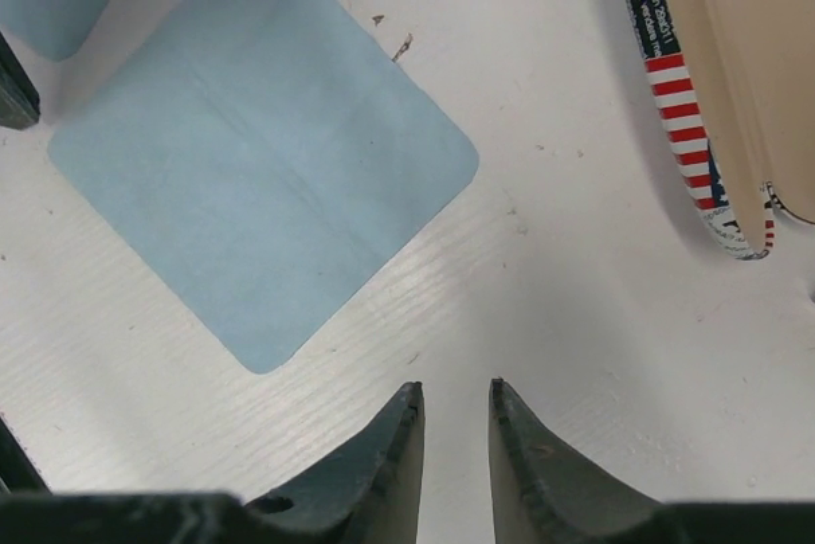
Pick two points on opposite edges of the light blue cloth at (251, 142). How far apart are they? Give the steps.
True size ≈ 13.8 cm
Edge pixels: (151, 37), (374, 271)
Size in pixels = √((374 − 151)² + (271 − 37)²) = 323 px
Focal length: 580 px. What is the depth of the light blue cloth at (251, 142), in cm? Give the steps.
Depth = focal length × true size ÷ size in pixels = 580 × 13.8 ÷ 323 = 24.8 cm
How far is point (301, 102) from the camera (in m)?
0.243
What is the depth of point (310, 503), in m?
0.074
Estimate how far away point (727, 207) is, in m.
0.188
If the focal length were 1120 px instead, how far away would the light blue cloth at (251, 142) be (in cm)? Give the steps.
Depth = focal length × true size ÷ size in pixels = 1120 × 13.8 ÷ 323 = 47.9 cm
